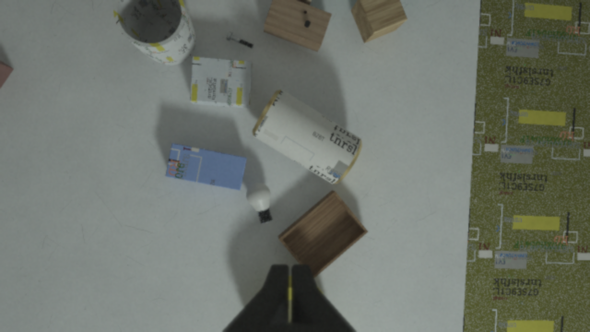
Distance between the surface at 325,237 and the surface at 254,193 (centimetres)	11.4
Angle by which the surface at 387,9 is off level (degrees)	0
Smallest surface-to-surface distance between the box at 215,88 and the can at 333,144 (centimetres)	1.9
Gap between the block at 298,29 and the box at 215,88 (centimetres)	4.7
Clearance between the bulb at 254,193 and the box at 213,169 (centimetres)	0.8
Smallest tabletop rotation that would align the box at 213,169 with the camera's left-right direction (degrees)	11
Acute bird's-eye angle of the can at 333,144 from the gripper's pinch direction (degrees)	30
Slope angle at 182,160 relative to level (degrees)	0
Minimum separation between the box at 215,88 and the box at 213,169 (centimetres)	5.4
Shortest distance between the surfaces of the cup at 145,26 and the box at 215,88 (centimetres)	0.9
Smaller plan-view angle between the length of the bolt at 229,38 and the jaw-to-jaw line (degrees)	22
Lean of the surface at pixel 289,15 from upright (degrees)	90
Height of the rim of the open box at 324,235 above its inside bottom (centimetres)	1.9
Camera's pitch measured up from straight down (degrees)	6
